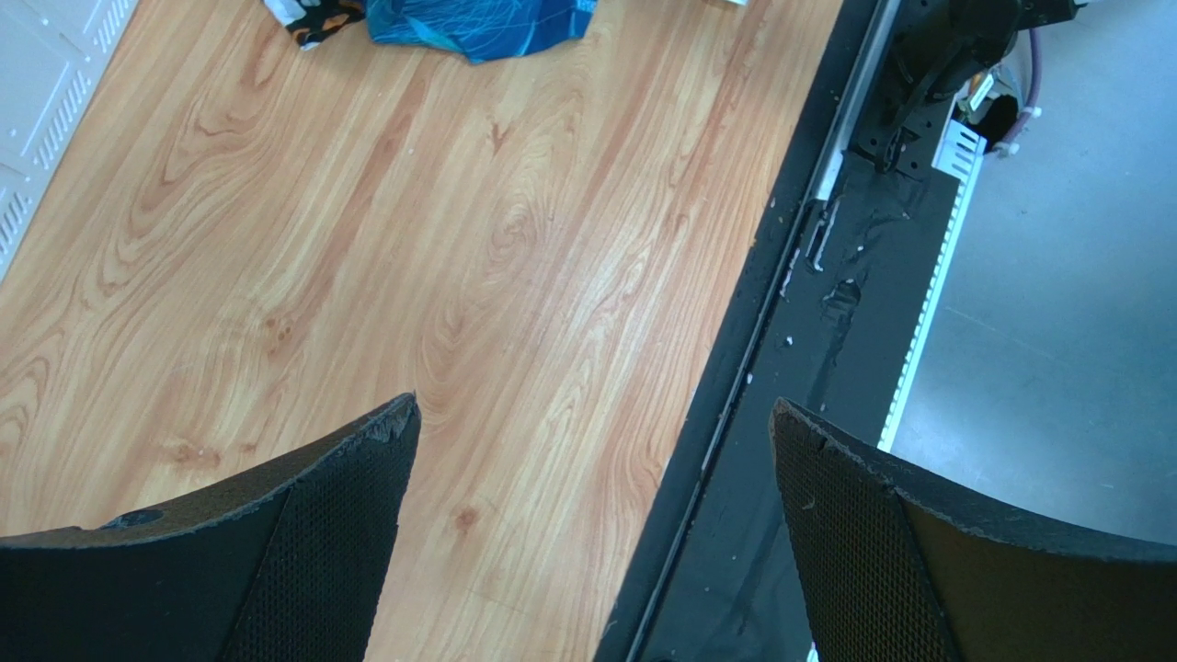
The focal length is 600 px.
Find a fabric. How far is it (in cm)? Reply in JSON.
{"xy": [480, 28], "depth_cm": 41.2}
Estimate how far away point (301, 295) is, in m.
0.382
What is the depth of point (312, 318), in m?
0.382
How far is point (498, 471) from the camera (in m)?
0.397
